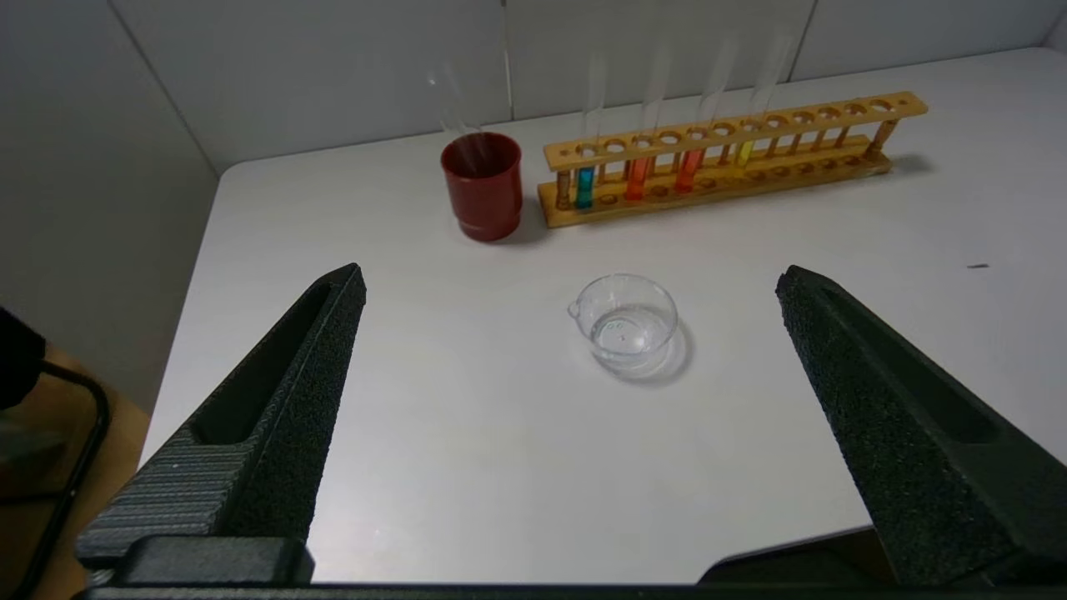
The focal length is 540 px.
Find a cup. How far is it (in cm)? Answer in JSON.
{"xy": [479, 157], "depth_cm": 56.2}
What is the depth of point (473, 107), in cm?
71.3
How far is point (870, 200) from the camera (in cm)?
57.1
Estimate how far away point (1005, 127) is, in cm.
62.9
